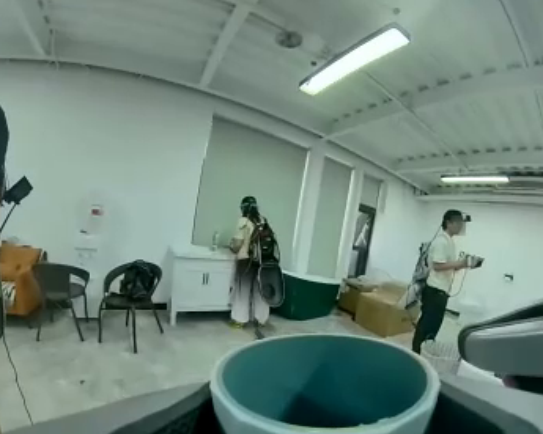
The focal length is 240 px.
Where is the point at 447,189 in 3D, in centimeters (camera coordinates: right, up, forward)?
(359.7, 73.2, 418.0)

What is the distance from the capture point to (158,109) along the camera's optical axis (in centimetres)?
258.3

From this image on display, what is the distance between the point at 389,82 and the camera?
7.031ft

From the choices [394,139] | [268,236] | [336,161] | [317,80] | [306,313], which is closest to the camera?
[317,80]

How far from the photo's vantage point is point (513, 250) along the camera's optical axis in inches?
113.46

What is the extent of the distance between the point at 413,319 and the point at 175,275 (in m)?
2.94

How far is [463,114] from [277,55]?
2053 mm

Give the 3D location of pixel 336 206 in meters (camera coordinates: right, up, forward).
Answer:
(1.053, 0.189, 3.856)

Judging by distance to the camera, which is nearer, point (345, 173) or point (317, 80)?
point (317, 80)

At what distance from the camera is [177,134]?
2.69m

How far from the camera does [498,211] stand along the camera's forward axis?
326.5cm

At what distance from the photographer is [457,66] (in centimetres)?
157.0

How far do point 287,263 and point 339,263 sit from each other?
1.01 metres

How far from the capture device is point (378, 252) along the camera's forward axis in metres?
4.17

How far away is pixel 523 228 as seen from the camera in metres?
2.81

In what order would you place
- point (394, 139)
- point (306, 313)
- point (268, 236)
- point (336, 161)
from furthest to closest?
point (336, 161), point (394, 139), point (306, 313), point (268, 236)

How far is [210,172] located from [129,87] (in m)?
1.32

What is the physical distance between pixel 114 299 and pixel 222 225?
1.54 m

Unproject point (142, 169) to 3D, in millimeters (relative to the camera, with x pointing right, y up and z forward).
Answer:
(-1386, 546, 2529)

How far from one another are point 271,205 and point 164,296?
1.80 meters

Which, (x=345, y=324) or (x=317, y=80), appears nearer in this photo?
(x=317, y=80)

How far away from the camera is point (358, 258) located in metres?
4.21

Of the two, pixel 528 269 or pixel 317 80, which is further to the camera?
pixel 528 269
